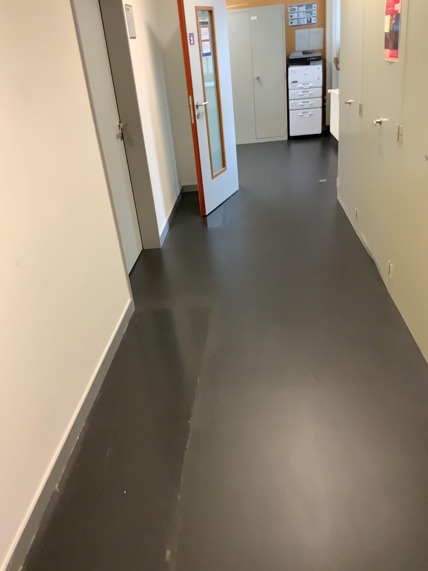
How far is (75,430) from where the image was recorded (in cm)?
210

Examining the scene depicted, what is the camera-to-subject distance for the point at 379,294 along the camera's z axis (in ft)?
9.66

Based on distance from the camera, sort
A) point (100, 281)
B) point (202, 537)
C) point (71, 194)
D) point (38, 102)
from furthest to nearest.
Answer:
point (100, 281), point (71, 194), point (38, 102), point (202, 537)

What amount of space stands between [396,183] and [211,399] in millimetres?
1528

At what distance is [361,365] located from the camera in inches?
91.6

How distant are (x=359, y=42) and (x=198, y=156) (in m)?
1.69

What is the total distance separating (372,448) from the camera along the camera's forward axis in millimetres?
1862

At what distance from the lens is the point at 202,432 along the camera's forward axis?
204 centimetres

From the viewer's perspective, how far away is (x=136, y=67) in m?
3.69

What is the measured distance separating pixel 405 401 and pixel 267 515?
2.72 feet

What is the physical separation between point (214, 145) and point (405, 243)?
2659mm

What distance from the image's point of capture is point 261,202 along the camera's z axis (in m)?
4.78

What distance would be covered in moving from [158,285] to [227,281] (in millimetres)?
491

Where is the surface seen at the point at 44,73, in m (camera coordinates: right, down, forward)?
(-0.70, -0.85, 1.96)

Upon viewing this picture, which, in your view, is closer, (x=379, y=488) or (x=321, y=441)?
(x=379, y=488)

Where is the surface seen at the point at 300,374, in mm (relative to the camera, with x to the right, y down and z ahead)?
(430, 466, 2314)

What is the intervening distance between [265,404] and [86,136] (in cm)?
161

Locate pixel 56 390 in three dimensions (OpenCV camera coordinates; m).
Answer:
(-0.64, 0.45, 1.92)

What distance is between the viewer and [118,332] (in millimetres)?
2801

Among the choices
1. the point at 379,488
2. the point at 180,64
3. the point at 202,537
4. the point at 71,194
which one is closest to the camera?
the point at 202,537

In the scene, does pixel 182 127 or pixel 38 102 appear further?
pixel 182 127

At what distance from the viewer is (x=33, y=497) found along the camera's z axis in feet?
5.66

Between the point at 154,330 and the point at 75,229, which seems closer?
the point at 75,229
